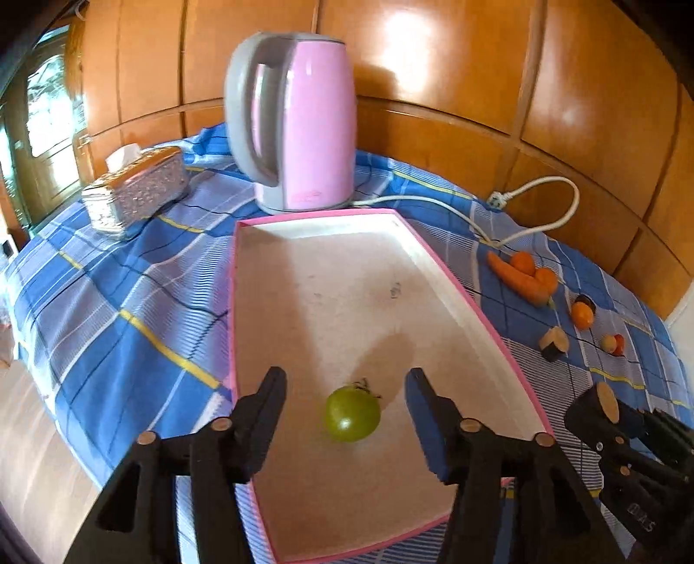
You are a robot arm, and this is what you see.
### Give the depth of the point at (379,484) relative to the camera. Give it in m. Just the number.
0.131

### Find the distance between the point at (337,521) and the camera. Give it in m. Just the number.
0.113

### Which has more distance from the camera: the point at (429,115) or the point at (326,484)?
point at (429,115)

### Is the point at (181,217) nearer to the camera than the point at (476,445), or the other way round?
point at (476,445)

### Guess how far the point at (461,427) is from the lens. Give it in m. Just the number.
0.072

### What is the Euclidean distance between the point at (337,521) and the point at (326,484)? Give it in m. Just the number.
0.024

